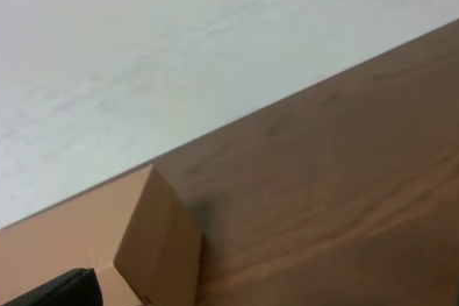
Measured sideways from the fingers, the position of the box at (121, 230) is 119 mm to the left.
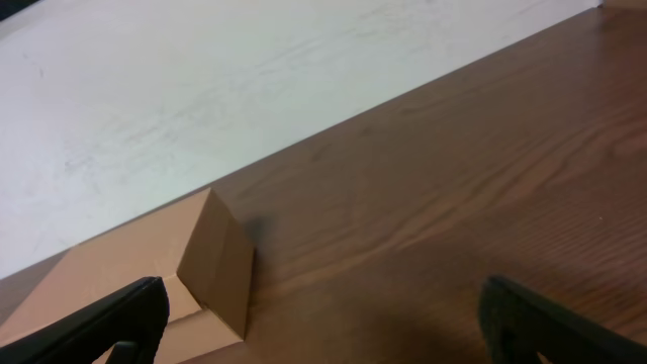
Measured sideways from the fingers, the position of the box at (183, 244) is 121 mm to the left.
